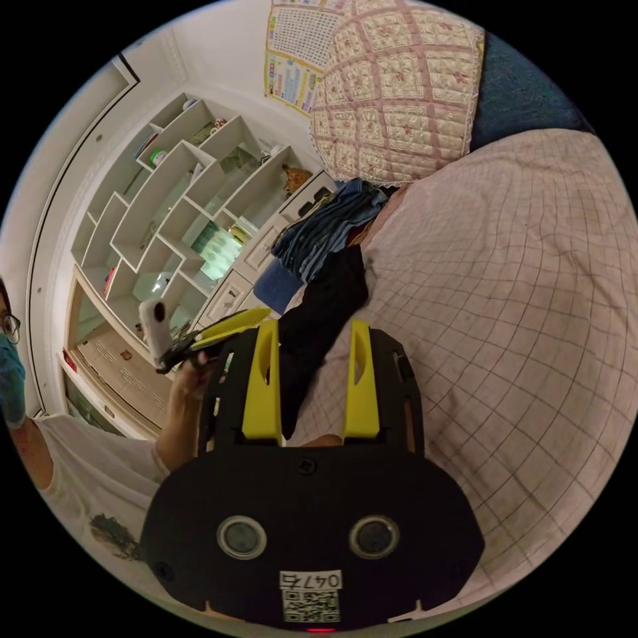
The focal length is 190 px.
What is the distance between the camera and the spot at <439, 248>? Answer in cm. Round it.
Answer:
25 cm
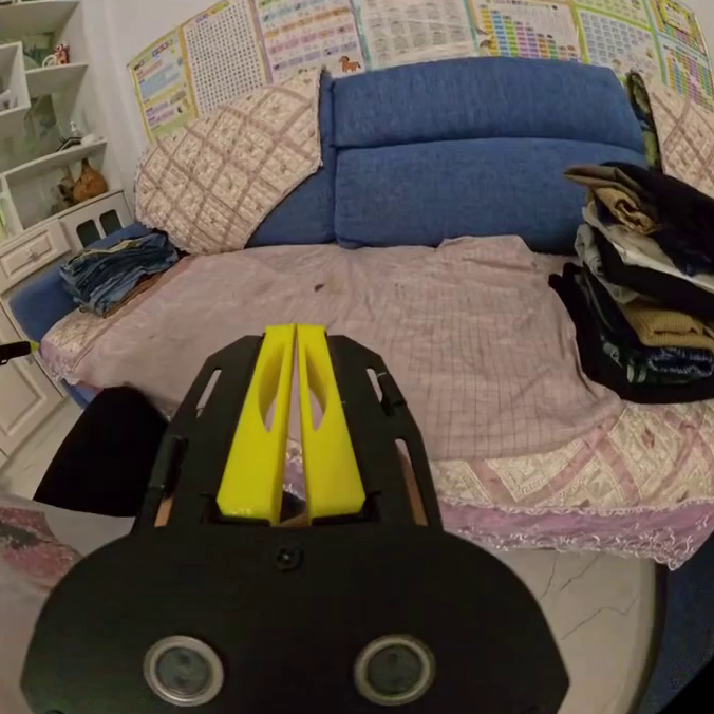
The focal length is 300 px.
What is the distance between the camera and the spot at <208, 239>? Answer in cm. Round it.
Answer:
123 cm
